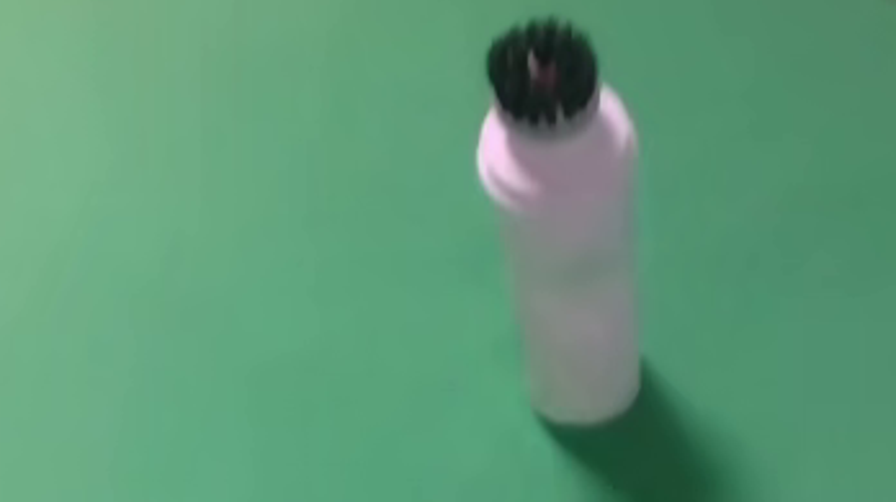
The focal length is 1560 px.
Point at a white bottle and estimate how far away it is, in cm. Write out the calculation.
Pixel: (554, 168)
Edges: (501, 224), (632, 223)
Size in the image = √((632 - 501)² + (224 - 223)²) = 131 px
Physical size ≈ 3.4 cm
Distance from the camera = focal length · physical size / size in the image = 1560 · 3.4 / 131 = 40.5 cm
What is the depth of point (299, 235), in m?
0.527
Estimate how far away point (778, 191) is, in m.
0.518
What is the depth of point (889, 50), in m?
0.542
